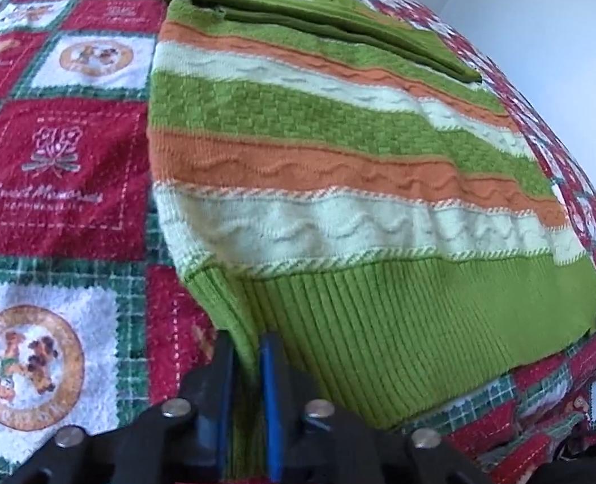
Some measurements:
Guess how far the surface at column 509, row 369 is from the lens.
16.1 cm

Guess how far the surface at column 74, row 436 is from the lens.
5.3 cm

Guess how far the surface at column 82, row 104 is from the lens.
14.6 cm

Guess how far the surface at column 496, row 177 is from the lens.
25.4 cm

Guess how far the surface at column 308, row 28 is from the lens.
28.5 cm

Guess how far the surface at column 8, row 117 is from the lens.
12.4 cm

